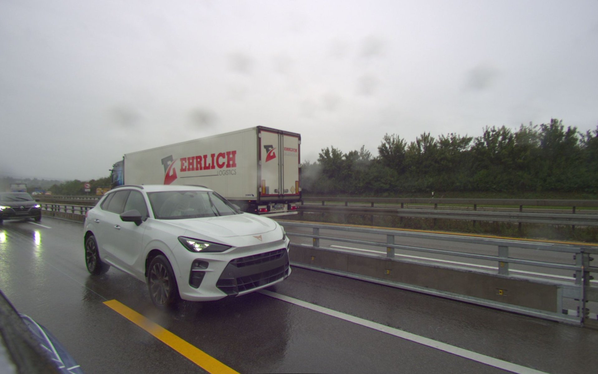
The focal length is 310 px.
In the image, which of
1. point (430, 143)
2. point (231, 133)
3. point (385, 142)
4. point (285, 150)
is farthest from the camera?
point (385, 142)

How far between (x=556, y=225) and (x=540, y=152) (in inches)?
1045

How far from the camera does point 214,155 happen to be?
14.2 meters

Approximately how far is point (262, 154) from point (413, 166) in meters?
30.9

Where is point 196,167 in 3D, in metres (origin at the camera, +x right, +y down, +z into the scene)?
(-4.79, -0.85, 15.19)

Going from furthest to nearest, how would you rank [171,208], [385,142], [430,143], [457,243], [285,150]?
1. [385,142]
2. [430,143]
3. [285,150]
4. [457,243]
5. [171,208]

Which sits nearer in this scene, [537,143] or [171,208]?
[171,208]

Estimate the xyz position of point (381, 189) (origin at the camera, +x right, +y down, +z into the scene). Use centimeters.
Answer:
(1108, 44, 3964)

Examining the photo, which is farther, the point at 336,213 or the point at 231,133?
the point at 336,213

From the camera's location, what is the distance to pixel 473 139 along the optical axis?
112 feet

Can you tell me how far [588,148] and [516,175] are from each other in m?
6.52

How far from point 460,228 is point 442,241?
294cm

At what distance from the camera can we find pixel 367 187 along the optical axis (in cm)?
4181

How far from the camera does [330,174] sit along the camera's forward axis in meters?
13.1

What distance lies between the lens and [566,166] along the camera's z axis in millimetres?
28594

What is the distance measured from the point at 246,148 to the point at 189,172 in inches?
180

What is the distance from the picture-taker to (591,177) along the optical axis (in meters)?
27.3

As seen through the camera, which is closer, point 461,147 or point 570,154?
point 570,154

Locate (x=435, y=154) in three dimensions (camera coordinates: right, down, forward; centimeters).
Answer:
(1694, -367, 3728)

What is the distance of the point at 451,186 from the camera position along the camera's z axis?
34.7 meters

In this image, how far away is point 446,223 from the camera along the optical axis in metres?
11.8

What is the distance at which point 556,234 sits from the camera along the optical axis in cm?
940

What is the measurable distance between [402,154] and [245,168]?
3110cm
